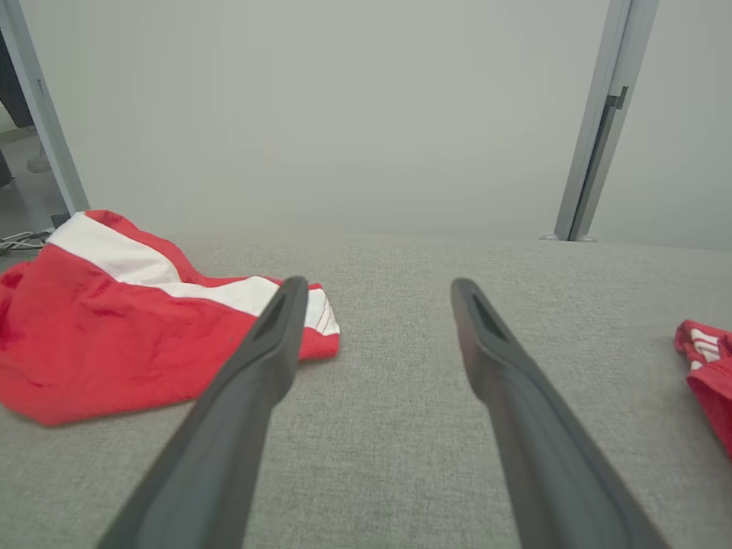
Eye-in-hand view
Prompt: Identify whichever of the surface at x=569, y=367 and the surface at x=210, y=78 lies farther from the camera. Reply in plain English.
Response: Of the surface at x=569, y=367 and the surface at x=210, y=78, the one farther from the camera is the surface at x=210, y=78.

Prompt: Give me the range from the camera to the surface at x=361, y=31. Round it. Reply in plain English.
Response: Seen from the camera, the surface at x=361, y=31 lies at a depth of 56 centimeters.

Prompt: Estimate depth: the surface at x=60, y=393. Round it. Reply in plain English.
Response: The z-distance from the camera to the surface at x=60, y=393 is 22 centimeters.

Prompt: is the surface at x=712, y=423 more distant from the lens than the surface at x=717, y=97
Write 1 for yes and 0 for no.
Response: 0

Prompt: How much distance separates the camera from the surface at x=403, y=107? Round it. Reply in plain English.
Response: The photo places the surface at x=403, y=107 at a depth of 61 centimeters.

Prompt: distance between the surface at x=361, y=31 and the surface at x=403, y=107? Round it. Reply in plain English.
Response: A straight line from the surface at x=361, y=31 to the surface at x=403, y=107 would be 13 centimeters long.

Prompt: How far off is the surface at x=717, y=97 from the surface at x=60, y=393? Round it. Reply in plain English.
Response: A straight line from the surface at x=60, y=393 to the surface at x=717, y=97 would be 85 centimeters long.

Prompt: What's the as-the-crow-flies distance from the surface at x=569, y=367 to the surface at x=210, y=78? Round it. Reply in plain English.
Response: The real-world distance between the surface at x=569, y=367 and the surface at x=210, y=78 is approximately 69 centimeters.

